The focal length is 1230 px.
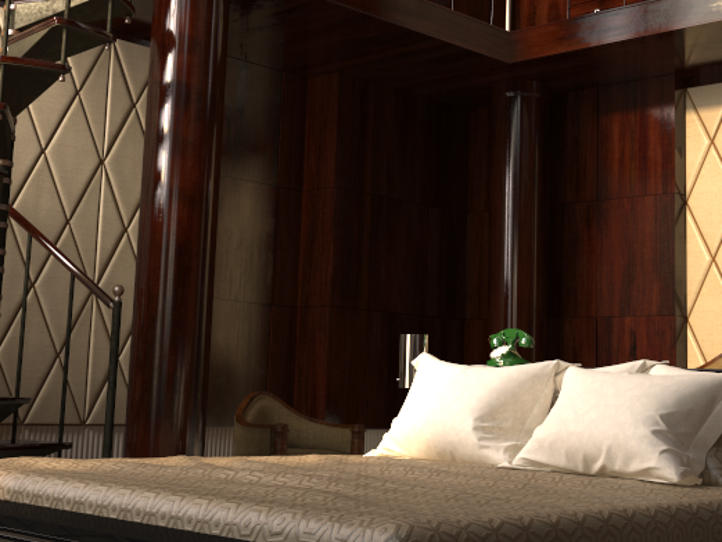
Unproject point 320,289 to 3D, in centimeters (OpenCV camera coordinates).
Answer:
(-20, 9, 628)

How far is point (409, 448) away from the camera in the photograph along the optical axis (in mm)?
3323

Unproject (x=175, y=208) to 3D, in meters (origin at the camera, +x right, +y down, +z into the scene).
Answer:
(-0.72, -0.24, 4.75)

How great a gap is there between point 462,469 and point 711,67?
148 inches

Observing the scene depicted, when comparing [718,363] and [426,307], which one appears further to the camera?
[426,307]

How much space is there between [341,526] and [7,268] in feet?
12.2

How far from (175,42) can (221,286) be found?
156 cm

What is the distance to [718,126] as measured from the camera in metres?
6.05

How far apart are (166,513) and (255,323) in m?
4.07

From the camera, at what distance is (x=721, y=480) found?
9.17ft

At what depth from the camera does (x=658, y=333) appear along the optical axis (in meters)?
6.08

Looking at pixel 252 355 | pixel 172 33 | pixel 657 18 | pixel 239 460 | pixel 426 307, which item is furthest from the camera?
pixel 426 307

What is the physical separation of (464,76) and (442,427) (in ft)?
11.3

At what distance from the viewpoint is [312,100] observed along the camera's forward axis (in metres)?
6.46

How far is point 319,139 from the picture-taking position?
21.0 feet

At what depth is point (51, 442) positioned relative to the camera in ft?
15.8

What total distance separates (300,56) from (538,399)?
329 centimetres

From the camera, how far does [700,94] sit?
20.1 feet

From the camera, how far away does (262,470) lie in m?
2.50

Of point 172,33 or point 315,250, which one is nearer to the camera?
point 172,33

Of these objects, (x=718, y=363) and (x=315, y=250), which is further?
(x=315, y=250)

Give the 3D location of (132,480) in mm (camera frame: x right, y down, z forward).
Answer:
(-443, 404, 2421)

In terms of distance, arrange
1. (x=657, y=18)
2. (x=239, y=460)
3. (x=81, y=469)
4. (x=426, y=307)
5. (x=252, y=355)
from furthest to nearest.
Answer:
(x=426, y=307) > (x=252, y=355) > (x=657, y=18) > (x=239, y=460) > (x=81, y=469)
